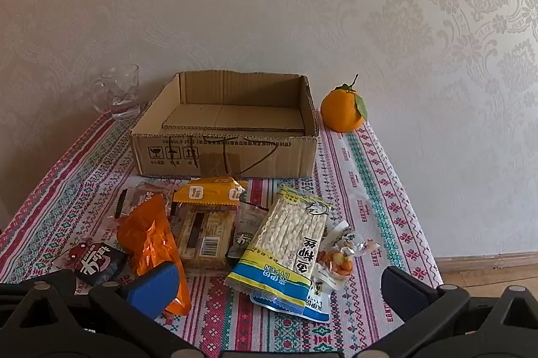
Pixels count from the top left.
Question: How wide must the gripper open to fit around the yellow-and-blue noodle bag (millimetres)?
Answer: roughly 64 mm

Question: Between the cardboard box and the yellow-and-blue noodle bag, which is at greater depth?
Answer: the cardboard box

